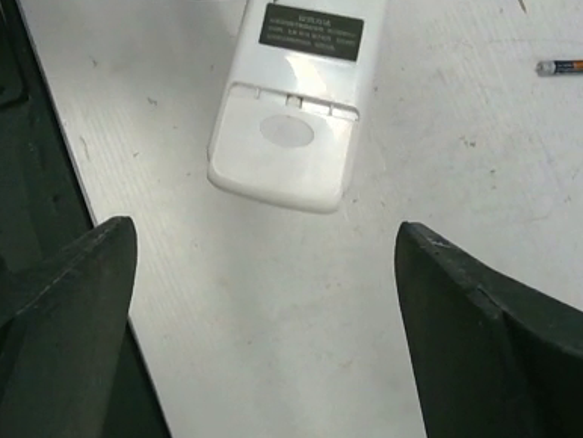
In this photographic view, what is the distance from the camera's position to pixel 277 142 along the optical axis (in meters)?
0.21

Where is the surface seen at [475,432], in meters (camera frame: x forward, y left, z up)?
(0.098, -0.029, -0.034)

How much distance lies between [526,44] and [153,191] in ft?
0.95

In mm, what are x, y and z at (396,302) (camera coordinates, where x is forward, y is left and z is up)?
(418, -72, -57)

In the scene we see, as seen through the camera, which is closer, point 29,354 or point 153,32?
point 29,354

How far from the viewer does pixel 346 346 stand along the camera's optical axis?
416mm

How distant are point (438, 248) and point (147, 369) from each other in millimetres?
328

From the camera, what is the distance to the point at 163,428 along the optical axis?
0.41m

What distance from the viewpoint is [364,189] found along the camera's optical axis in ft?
1.38

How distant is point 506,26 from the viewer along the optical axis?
429 millimetres

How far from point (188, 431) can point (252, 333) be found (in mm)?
77

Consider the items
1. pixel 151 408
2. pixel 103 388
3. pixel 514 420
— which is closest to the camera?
pixel 514 420

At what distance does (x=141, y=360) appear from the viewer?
0.41 m

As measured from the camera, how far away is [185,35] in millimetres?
420

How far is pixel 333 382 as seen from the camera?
415 millimetres

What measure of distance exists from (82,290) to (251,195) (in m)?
0.11

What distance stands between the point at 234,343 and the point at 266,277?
0.05 metres

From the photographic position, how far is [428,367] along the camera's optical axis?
0.12 meters

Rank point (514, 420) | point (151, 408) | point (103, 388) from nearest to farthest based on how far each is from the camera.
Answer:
1. point (514, 420)
2. point (103, 388)
3. point (151, 408)

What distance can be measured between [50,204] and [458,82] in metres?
0.30

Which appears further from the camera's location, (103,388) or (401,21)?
(401,21)

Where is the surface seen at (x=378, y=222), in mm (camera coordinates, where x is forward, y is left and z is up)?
(420, -60, -2)

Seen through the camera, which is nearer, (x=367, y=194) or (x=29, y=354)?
(x=29, y=354)
